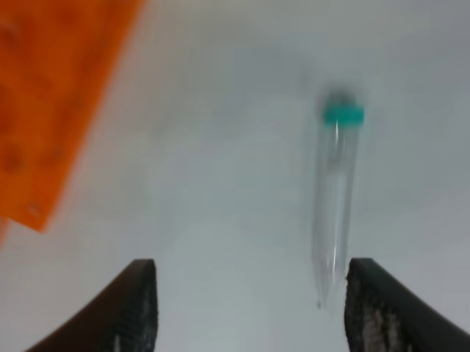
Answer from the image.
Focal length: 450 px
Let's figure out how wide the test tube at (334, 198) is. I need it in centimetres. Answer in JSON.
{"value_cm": 2.1}
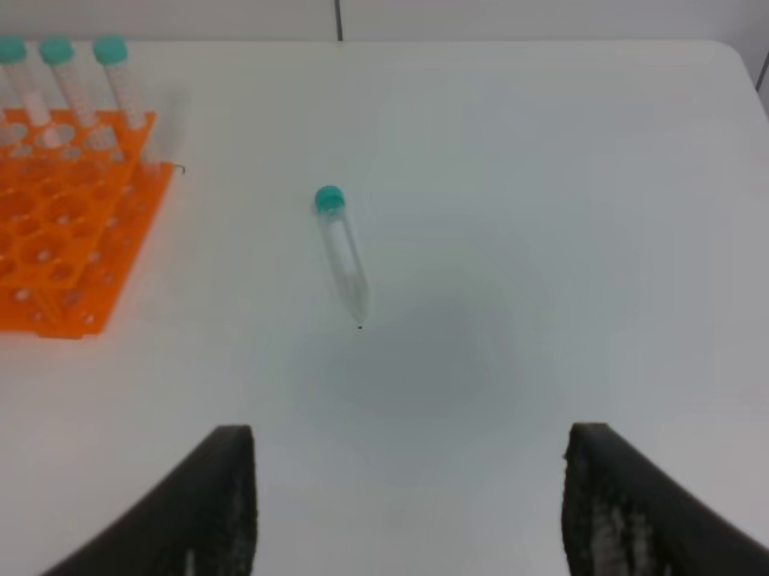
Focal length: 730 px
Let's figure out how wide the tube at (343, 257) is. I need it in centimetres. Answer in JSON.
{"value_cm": 2.2}
